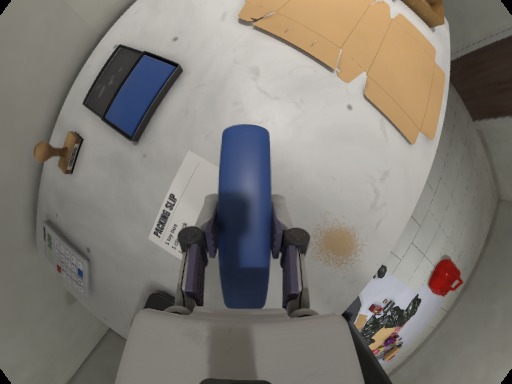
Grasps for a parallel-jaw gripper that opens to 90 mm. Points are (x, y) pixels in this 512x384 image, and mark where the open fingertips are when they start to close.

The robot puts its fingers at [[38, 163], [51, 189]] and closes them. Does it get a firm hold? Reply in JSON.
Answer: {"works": false, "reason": "misses"}

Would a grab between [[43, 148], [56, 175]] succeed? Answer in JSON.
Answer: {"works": true}

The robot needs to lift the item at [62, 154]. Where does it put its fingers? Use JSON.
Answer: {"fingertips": [[46, 171], [59, 132]]}

